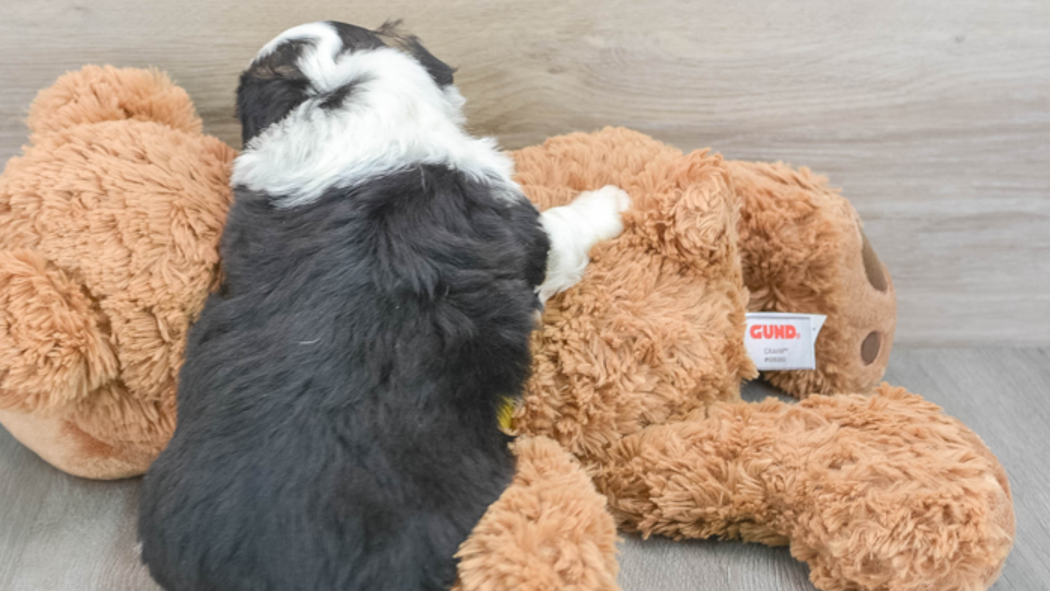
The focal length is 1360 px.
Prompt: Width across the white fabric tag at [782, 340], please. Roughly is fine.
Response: 34 millimeters.

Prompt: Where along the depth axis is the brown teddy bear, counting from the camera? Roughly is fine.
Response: 560 millimeters.

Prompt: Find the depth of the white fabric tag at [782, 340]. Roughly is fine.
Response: 614 millimeters.

